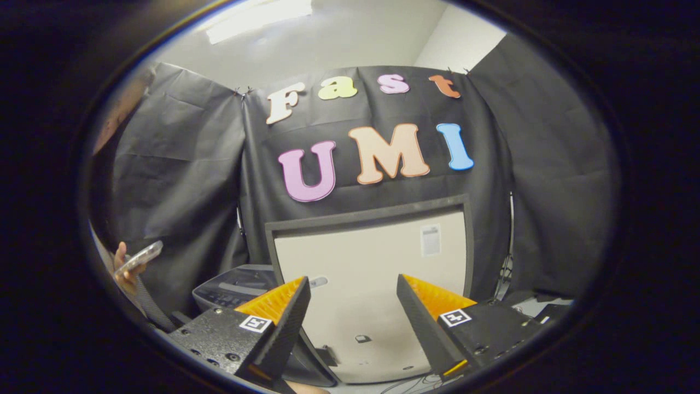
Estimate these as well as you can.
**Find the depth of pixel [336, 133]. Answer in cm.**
I'd estimate 74.9 centimeters.

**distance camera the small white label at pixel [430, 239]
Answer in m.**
About 0.209 meters from the camera.

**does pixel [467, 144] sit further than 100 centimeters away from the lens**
no

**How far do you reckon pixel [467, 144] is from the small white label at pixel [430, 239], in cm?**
Just about 79.0 centimeters.

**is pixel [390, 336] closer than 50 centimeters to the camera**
yes

